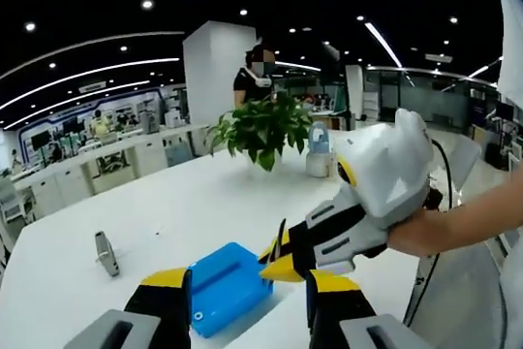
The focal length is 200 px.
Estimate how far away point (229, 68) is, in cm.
286.5
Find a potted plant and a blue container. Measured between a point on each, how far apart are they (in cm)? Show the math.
Potted plant: at (258, 129), depth ≈ 64.2 cm
Blue container: at (228, 284), depth ≈ 34.4 cm
Gap in the image plane ≈ 35.4 cm
Depth gap = 64.2 − 34.4 = 29.8 cm
Distance = √(gap in the image plane² + depth gap²) = √(35.4² + 29.8²) = 46.3 cm
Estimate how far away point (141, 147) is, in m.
2.321
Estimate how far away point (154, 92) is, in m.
4.918
